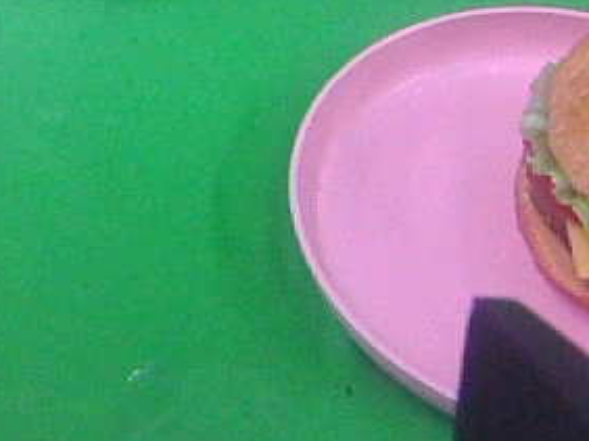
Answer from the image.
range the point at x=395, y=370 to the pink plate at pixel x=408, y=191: 9.2 cm
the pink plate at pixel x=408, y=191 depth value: 44.7 cm
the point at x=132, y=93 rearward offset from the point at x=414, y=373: 11.0 cm
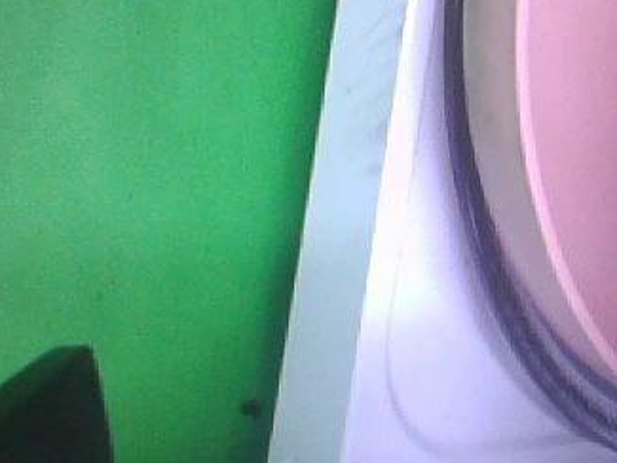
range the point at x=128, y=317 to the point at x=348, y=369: 5.7 cm
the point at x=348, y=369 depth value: 20.7 cm
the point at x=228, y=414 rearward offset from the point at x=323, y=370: 3.9 cm
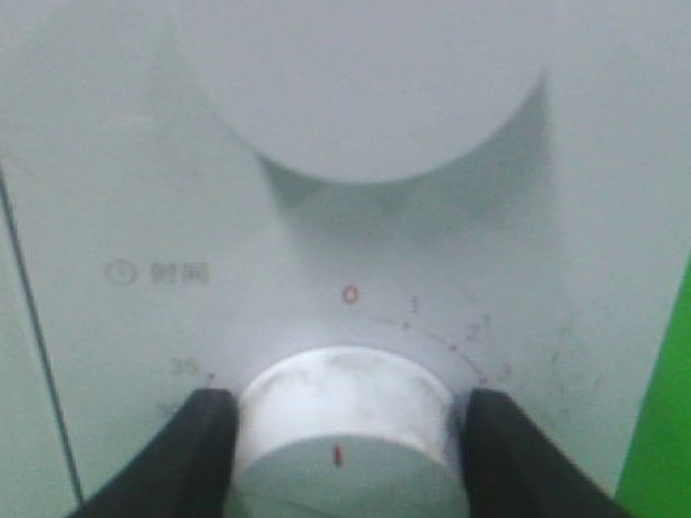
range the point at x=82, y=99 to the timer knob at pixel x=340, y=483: 6.1 cm
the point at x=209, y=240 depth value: 10.5 cm
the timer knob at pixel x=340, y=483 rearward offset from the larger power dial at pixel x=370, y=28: 3.5 cm
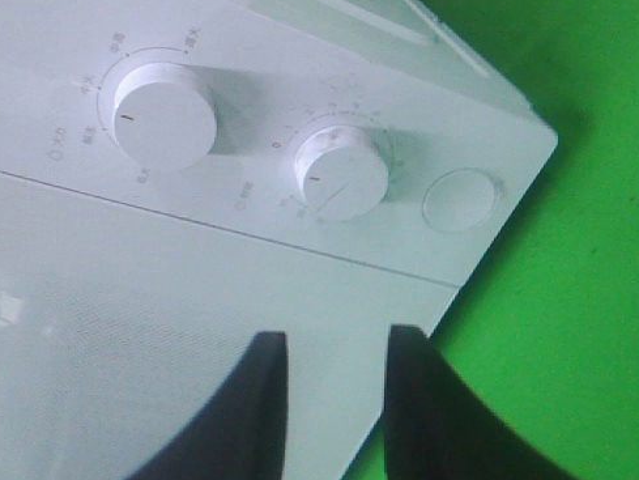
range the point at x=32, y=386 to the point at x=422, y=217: 20.1 cm
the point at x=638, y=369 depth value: 24.2 cm
